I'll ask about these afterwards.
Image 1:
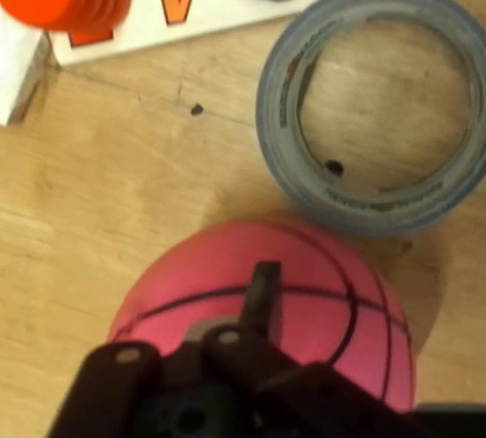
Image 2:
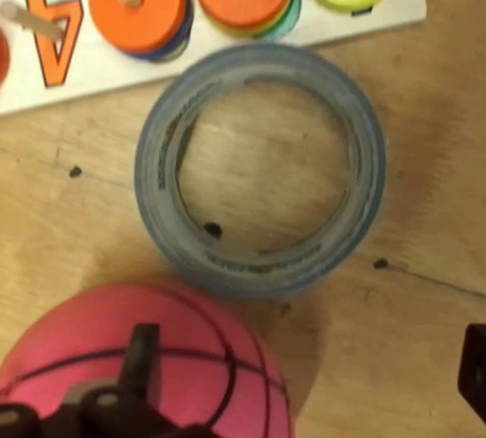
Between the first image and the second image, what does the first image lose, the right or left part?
right

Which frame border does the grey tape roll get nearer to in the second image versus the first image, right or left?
left

